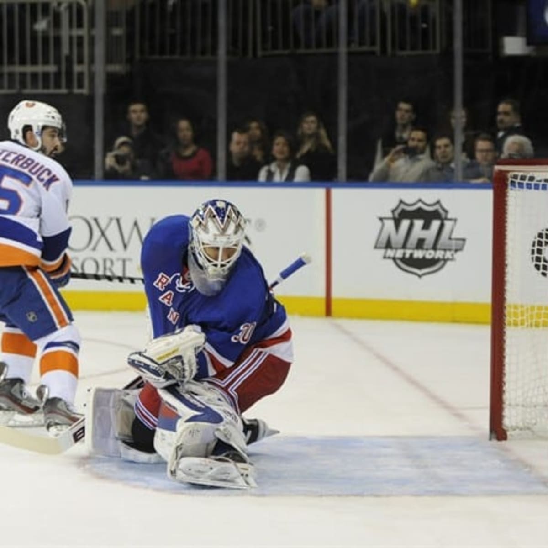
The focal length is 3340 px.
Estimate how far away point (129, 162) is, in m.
17.875
